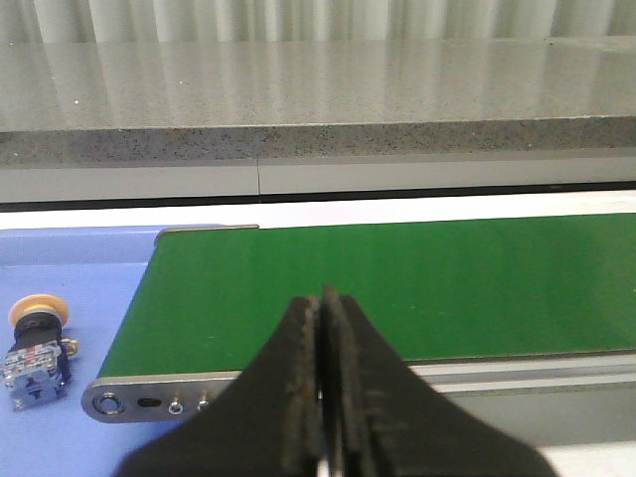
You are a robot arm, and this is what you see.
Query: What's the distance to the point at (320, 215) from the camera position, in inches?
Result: 21 inches.
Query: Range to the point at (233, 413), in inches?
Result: 3 inches.
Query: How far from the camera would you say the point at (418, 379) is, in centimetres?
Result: 8 centimetres.
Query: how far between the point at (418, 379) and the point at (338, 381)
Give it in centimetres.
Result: 2 centimetres.
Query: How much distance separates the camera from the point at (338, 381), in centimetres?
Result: 10 centimetres.
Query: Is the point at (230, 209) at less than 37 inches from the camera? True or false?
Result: True.
